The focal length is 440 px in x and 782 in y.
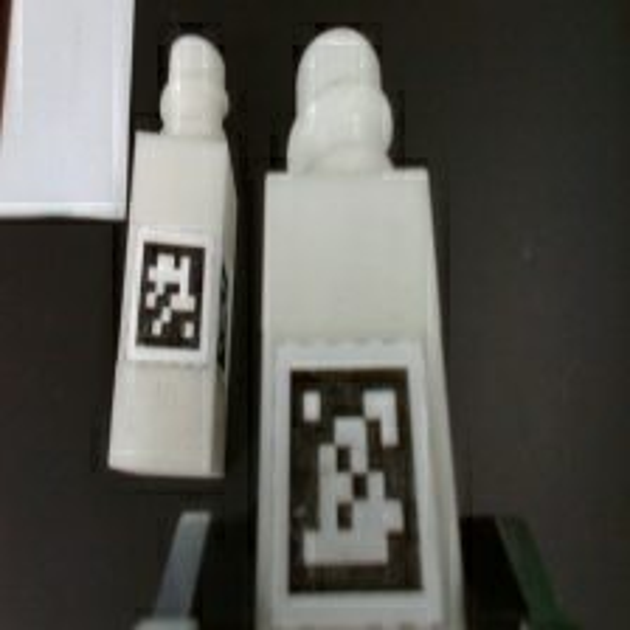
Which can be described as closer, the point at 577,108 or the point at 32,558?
the point at 32,558

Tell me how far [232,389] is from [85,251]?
2.56 inches

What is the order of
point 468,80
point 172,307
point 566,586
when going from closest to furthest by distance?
1. point 172,307
2. point 566,586
3. point 468,80

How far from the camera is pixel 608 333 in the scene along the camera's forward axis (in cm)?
18.2

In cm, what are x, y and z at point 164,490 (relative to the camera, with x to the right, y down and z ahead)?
(-5.7, 3.7, 16.3)

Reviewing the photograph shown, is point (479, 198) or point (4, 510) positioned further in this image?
point (479, 198)

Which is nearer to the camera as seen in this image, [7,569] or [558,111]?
[7,569]

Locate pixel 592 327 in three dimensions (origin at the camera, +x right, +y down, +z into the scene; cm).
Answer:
(11.1, 0.4, 18.2)

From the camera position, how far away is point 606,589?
16.8 cm

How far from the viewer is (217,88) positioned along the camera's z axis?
0.539ft

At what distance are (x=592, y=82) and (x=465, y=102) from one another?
0.059 metres

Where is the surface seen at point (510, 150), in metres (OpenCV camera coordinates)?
(0.082, -0.038, 0.191)

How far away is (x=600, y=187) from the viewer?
0.627 ft

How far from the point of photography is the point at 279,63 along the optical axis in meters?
0.191

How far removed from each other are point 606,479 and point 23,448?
0.220 metres

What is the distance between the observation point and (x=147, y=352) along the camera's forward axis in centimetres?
14.1

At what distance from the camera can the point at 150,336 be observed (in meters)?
0.142

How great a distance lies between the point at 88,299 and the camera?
0.171m

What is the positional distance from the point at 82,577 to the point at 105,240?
71 mm

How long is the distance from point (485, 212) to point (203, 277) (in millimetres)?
116

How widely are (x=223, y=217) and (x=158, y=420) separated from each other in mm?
42

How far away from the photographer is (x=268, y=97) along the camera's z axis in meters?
0.188

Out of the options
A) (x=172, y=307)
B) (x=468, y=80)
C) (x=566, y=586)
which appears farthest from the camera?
(x=468, y=80)
